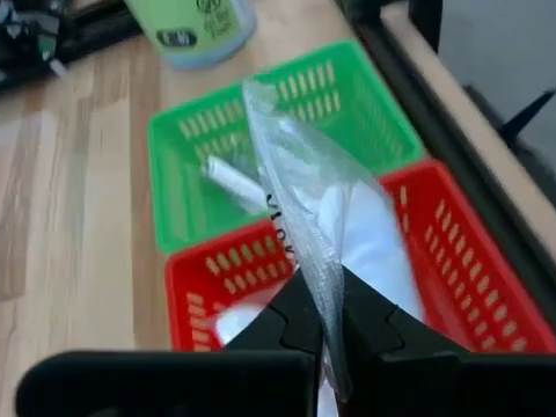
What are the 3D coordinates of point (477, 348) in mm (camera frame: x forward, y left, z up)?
(188, -102, -71)

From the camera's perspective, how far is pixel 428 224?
0.207 meters

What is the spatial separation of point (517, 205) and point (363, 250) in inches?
6.15

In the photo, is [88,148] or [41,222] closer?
[41,222]

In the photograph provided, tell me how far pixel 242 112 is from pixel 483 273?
188 mm

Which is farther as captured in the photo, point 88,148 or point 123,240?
point 88,148

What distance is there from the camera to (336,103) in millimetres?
284

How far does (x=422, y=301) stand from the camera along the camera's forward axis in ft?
0.670

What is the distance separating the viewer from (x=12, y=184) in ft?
1.188

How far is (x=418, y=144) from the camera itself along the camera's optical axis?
194mm

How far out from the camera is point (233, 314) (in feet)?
0.576

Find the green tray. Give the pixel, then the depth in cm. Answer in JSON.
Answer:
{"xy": [187, 174], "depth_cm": 27.2}

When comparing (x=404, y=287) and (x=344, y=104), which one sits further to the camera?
(x=344, y=104)

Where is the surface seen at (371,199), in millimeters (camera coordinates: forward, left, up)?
(124, -31, 3)

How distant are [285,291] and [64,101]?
0.426m

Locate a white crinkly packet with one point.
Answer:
[308, 220]

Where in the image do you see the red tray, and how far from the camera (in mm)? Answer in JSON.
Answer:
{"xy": [470, 278], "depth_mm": 179}

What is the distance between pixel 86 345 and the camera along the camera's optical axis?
0.834 feet

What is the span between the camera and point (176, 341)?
0.580 ft

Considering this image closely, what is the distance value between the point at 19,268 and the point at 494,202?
35.0 centimetres
